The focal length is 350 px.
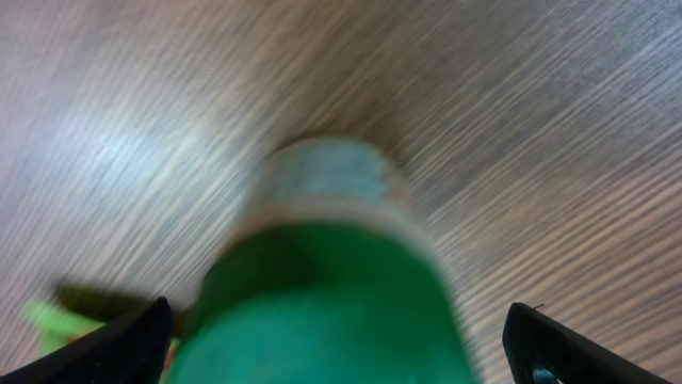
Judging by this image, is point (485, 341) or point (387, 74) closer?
point (387, 74)

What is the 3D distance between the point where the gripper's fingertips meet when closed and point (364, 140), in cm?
7.0

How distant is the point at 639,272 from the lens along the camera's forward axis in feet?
0.553

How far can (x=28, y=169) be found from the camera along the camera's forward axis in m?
0.143

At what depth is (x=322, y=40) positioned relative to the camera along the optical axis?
0.121 m

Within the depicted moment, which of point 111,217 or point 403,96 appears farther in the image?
point 111,217

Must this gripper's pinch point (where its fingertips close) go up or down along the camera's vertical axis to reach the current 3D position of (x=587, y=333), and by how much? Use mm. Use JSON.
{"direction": "down", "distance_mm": 43}

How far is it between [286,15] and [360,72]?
3.2 cm

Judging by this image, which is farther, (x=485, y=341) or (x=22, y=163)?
(x=485, y=341)

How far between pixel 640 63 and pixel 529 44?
0.043 m

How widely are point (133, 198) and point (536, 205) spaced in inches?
6.94

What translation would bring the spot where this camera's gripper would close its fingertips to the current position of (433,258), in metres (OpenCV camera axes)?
(0.045, -0.003, 0.069)

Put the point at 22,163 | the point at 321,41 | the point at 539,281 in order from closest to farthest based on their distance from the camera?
1. the point at 321,41
2. the point at 22,163
3. the point at 539,281

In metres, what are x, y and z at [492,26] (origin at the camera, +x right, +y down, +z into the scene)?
(0.054, -0.057, 0.119)

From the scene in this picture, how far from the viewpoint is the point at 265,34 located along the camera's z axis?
120 millimetres

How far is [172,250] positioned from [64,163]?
57mm

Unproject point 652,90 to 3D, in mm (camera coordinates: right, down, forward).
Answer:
(119, -38, 129)

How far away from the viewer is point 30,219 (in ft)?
0.506

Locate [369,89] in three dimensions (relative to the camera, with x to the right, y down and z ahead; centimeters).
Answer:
(1.2, -3.8, 12.9)

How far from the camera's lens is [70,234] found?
158 mm

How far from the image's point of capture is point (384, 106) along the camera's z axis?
0.132 meters

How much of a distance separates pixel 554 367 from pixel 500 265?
9.8 centimetres

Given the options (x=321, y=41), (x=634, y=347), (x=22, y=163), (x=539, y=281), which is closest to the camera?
(x=321, y=41)

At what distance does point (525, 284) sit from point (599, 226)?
1.67 inches

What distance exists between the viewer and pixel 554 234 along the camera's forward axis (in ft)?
0.519

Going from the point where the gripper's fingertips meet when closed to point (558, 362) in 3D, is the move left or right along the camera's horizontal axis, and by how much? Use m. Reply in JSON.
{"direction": "right", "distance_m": 0.047}

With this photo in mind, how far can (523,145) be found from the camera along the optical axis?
13.9 cm
